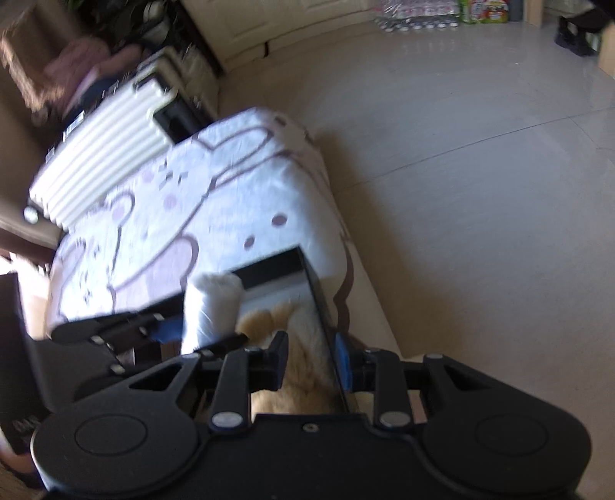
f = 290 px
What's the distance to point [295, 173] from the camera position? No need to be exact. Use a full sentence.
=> The z-distance from the camera to point [295, 173] is 39 cm.
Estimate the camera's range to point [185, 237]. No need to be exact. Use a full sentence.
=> From the viewpoint of this photo, point [185, 237] is 39 cm away.
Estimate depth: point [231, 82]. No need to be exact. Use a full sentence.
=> From the viewpoint of this photo, point [231, 82] is 101 cm away.
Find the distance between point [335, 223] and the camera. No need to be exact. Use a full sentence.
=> The camera is separated from point [335, 223] by 39 cm.
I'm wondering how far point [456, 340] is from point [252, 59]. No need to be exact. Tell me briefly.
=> Straight-line distance, point [252, 59] to point [456, 340]: 136 cm.
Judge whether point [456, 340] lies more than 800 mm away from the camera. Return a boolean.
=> false
